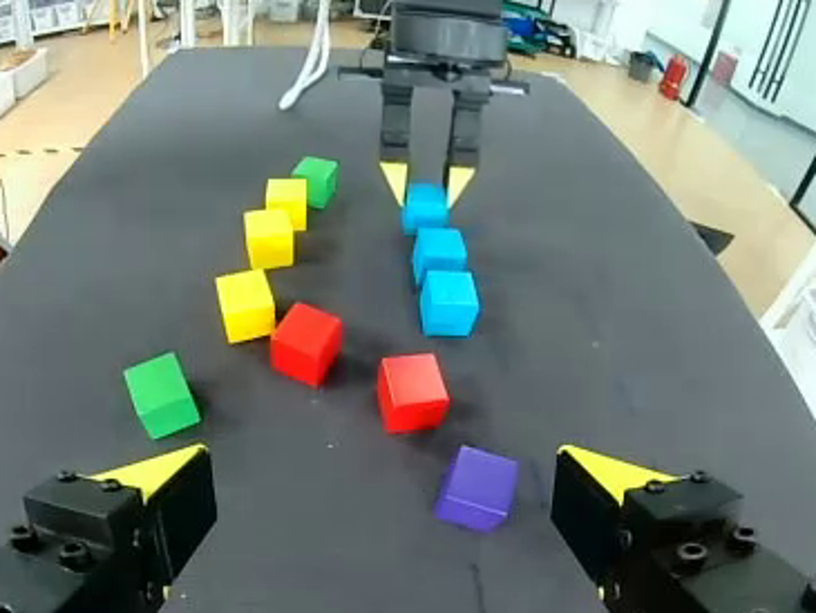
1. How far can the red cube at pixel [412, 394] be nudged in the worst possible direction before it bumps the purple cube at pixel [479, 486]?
3 cm.
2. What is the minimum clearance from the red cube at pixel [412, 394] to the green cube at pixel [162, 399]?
10 cm.
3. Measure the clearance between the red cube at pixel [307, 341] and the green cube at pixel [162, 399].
5 cm.
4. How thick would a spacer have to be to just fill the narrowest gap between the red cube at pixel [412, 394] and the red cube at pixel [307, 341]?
3 cm.
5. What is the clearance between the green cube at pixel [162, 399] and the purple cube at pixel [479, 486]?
13 cm.
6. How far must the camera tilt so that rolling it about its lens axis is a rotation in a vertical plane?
46 degrees.
